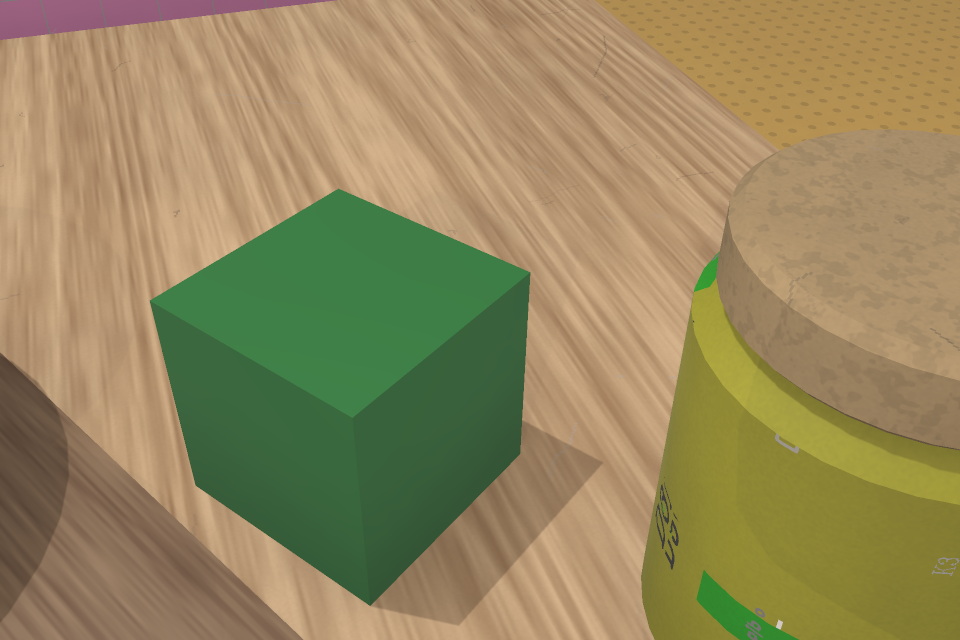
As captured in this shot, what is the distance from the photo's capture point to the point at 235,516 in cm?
22.1

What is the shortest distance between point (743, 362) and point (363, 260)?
0.297 ft

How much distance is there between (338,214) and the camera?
0.22 meters

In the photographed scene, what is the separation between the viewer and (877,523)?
0.438ft

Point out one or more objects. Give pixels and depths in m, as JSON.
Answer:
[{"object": "cube", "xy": [349, 383], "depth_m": 0.176}]

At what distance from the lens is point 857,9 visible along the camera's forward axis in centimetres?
283.2

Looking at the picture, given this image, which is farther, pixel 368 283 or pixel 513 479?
pixel 513 479

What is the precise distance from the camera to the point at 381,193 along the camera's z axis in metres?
0.33

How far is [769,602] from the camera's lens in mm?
154

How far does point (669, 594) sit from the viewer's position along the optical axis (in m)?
0.18

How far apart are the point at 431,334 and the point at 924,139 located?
0.304 ft

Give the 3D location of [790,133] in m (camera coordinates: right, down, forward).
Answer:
(0.708, -0.425, 2.231)

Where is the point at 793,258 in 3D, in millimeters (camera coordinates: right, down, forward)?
(43, -9, 135)

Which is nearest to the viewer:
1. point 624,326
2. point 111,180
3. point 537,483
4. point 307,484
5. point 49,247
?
point 307,484

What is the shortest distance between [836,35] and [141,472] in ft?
9.15

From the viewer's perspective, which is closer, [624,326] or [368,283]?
[368,283]

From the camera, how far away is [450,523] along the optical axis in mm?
219
